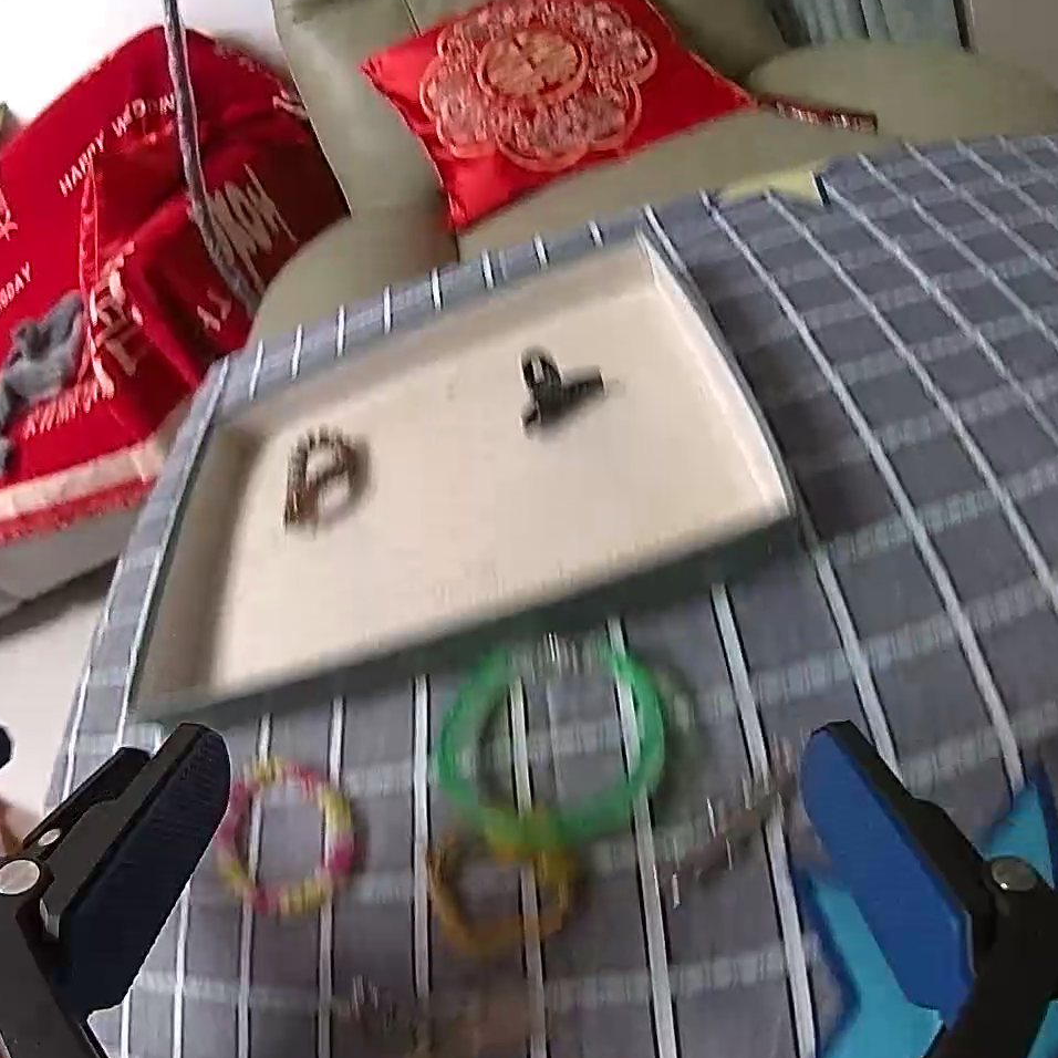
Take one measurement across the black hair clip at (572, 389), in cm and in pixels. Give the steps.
Actual size ~ 3.7 cm
Edge pixels: (527, 390), (605, 389)
Size in the image = sqrt((605 - 527)**2 + (390 - 389)**2) = 78 px
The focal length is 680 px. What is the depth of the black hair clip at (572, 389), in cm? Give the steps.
Depth = focal length * actual size / size in the image = 680 * 3.7 / 78 = 32.3 cm
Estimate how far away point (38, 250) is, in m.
1.255
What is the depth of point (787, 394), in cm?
27.8
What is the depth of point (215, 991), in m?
0.207
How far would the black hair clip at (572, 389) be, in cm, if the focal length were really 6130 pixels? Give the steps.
Depth = focal length * actual size / size in the image = 6130 * 3.7 / 78 = 290.8 cm
